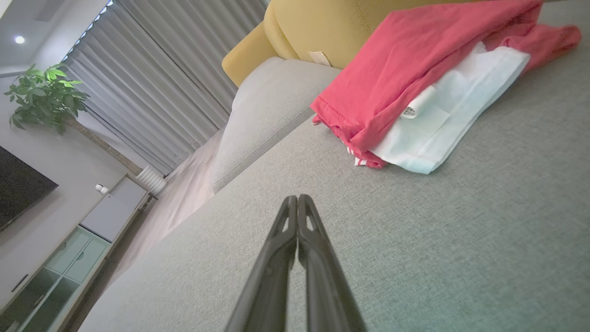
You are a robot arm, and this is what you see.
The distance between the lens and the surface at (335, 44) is 659 millimetres.
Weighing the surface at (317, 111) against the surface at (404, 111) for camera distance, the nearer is the surface at (404, 111).
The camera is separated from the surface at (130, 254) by 2078 millimetres.
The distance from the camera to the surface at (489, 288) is 118 millimetres.
